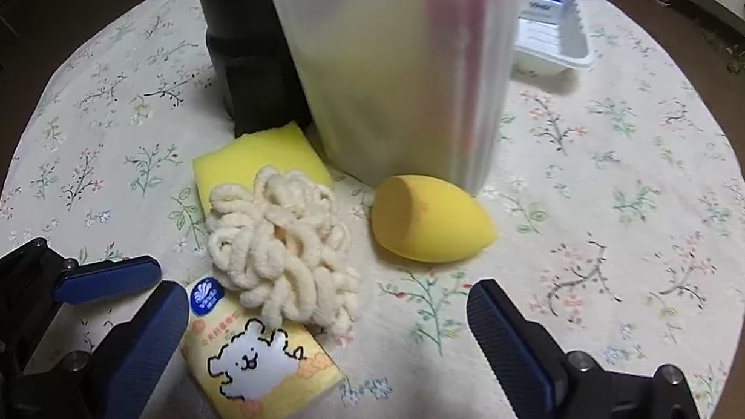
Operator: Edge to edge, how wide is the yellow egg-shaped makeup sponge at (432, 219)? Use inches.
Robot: About 1.5in across.
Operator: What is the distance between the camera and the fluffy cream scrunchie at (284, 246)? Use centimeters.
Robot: Close to 12.7cm.
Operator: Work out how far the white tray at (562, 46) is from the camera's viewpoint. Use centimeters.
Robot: About 25.4cm from the camera.
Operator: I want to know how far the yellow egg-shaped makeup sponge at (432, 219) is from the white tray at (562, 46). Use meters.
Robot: Somewhere around 0.229m.
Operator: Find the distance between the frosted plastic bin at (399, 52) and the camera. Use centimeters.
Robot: 13.0cm.
